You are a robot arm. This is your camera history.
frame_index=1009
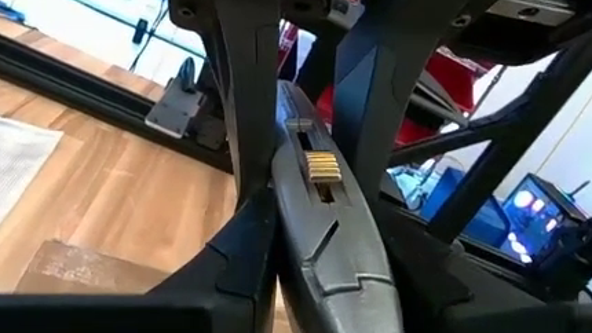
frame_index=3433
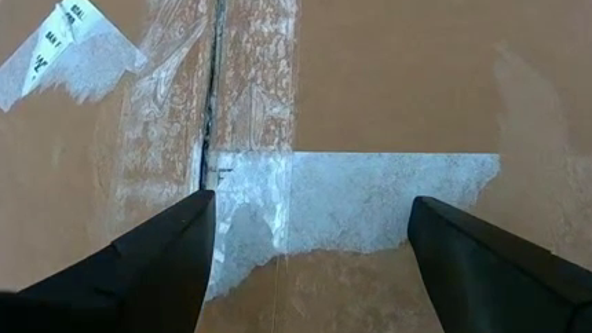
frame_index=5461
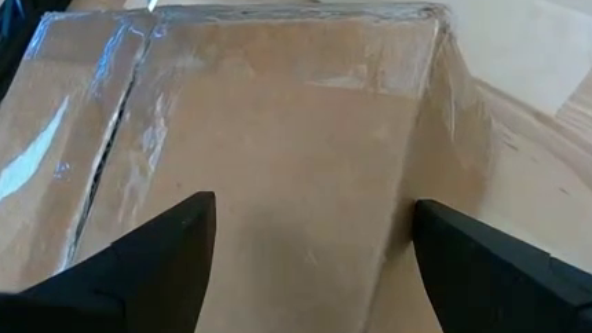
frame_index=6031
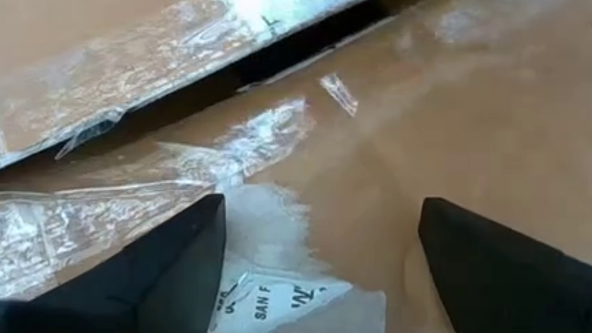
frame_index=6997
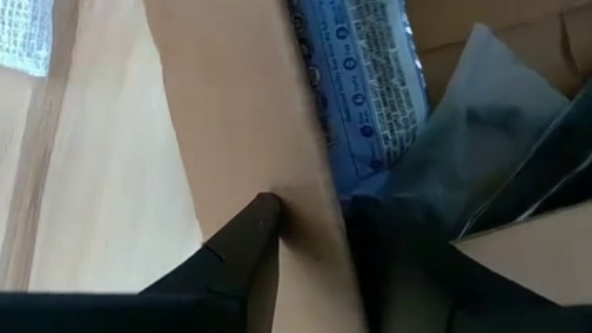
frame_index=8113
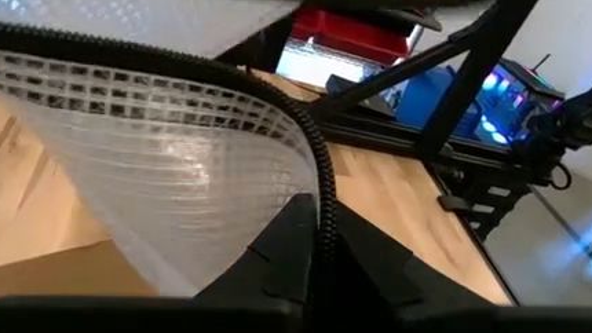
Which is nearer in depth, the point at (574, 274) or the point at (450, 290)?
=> The point at (450, 290).
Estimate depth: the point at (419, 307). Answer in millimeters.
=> 59 mm.
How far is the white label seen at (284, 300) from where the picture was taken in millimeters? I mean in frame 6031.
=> 100 mm.
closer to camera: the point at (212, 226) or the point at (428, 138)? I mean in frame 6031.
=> The point at (212, 226).
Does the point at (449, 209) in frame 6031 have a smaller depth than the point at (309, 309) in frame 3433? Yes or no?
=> Yes.
